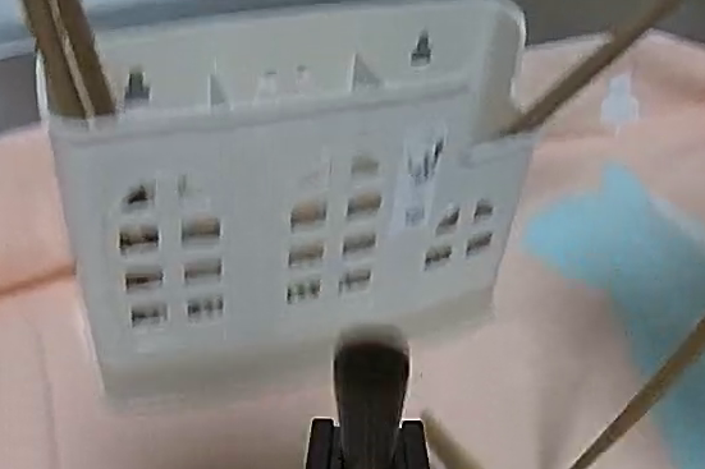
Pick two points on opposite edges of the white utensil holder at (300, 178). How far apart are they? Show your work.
Real size ~ 15.0 cm
Edge pixels: (277, 13), (320, 364)
Apparent size = sqrt((320 - 277)**2 + (364 - 13)**2) = 354 px
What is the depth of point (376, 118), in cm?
26.8
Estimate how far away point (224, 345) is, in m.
0.32
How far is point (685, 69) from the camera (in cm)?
50.9
